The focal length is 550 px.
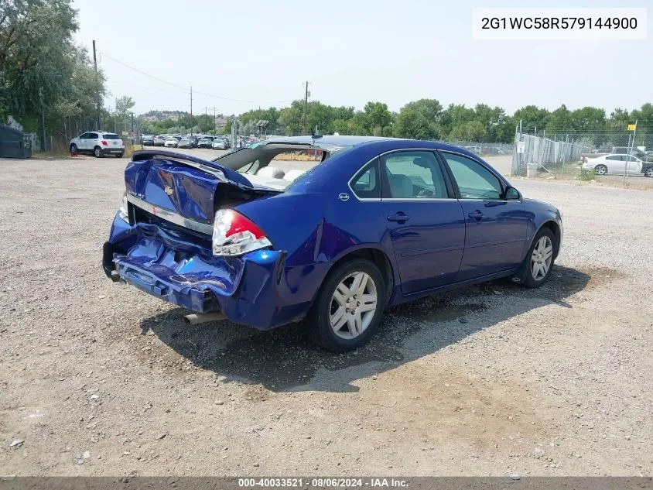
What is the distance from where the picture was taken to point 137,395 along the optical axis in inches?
135

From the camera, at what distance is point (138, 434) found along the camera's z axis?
303 centimetres

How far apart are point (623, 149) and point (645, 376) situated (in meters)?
32.6

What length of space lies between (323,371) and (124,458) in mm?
1467

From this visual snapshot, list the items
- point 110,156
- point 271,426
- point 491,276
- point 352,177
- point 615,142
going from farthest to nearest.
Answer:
point 110,156, point 615,142, point 491,276, point 352,177, point 271,426

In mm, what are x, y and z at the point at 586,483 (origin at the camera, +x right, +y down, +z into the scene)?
(1316, 1204, 2761)

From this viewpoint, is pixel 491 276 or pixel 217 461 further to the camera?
pixel 491 276

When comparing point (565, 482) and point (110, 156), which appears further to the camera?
point (110, 156)

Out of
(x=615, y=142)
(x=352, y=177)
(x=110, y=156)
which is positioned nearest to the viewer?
(x=352, y=177)

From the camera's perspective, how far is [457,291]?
5.91 meters

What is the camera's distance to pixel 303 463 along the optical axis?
2.85m

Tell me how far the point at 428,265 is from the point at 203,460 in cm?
251

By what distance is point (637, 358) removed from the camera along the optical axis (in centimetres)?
429

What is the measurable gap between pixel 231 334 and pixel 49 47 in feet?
109

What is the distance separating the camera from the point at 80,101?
37701 millimetres

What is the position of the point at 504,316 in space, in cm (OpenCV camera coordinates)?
(166, 67, 510)

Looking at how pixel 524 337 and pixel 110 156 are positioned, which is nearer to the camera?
pixel 524 337

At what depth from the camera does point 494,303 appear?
550cm

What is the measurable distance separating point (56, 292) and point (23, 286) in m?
0.41

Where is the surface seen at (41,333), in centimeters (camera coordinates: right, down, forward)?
(-224, 69, 429)

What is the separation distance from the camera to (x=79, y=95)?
3739 cm

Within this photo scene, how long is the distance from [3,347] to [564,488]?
12.5 feet

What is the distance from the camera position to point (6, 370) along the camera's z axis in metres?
3.68
